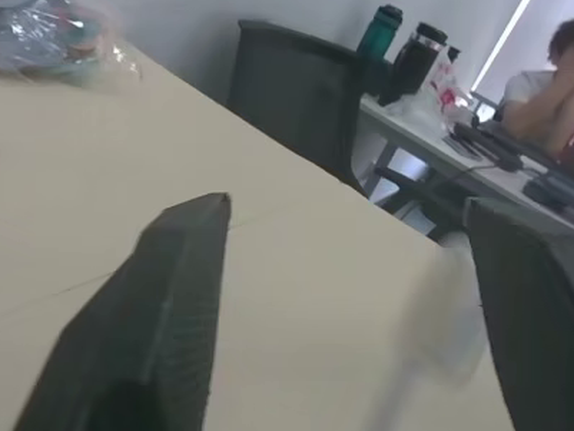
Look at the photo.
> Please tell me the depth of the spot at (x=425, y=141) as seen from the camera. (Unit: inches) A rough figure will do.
55in or so.
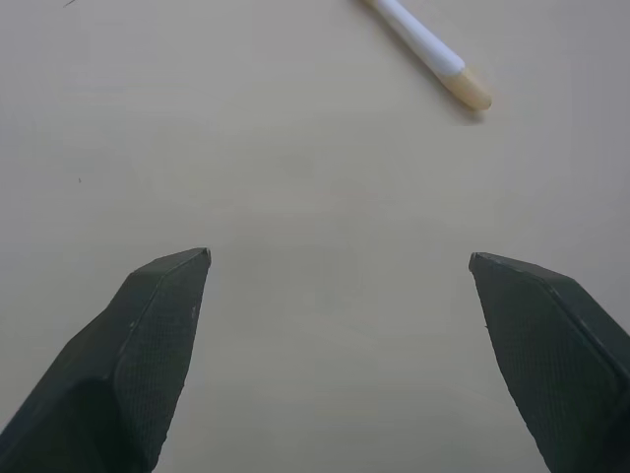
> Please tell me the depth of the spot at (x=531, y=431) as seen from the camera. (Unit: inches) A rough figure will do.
3in or so.
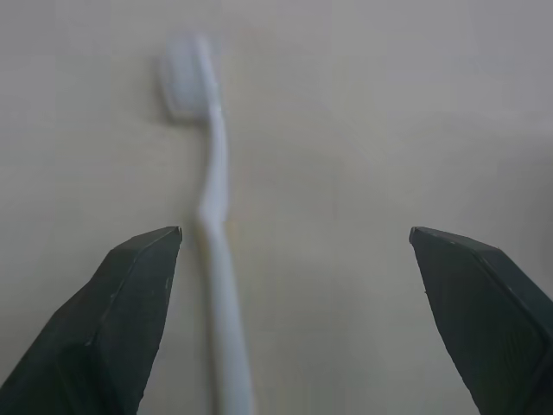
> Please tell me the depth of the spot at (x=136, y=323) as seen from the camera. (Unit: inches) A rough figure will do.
3in or so.
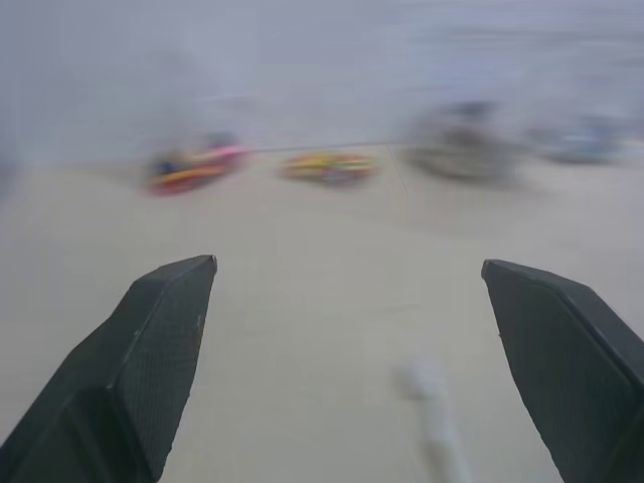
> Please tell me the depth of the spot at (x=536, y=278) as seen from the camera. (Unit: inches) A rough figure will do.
3in or so.
